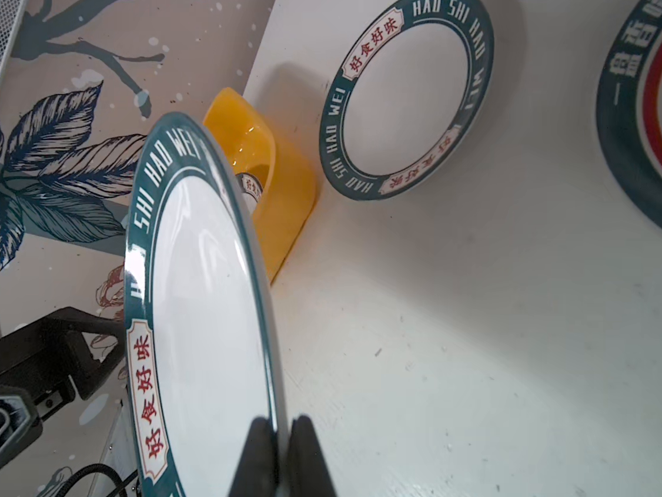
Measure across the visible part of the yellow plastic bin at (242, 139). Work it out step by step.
Physical size ≈ 18.4 cm
Edge pixels: (235, 91), (296, 237)
Apparent size = sqrt((296 - 235)^2 + (237 - 91)^2) = 158 px
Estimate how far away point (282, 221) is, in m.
0.386
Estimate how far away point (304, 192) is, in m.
0.392
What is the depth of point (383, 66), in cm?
37.7
